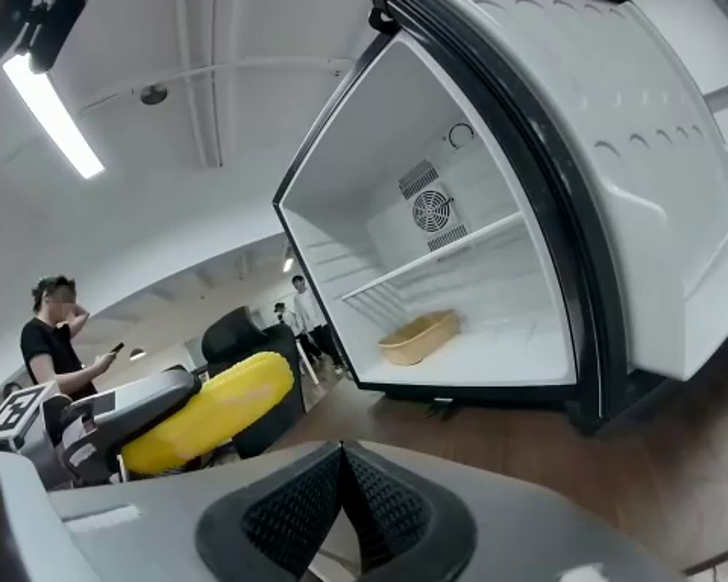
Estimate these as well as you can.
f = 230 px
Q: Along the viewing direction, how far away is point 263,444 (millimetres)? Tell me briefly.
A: The distance between the lens and point 263,444 is 778 mm.
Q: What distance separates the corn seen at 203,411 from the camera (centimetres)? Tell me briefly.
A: The corn seen at 203,411 lies at roughly 12.9 cm from the camera.
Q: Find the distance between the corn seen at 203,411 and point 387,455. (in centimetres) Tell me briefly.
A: The real-world distance between the corn seen at 203,411 and point 387,455 is approximately 13.6 cm.
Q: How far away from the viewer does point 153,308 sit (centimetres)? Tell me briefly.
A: The camera is separated from point 153,308 by 299.1 cm.
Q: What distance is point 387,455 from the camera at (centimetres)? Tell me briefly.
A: The depth of point 387,455 is 8.5 cm.
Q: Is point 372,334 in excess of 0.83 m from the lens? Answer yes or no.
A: no
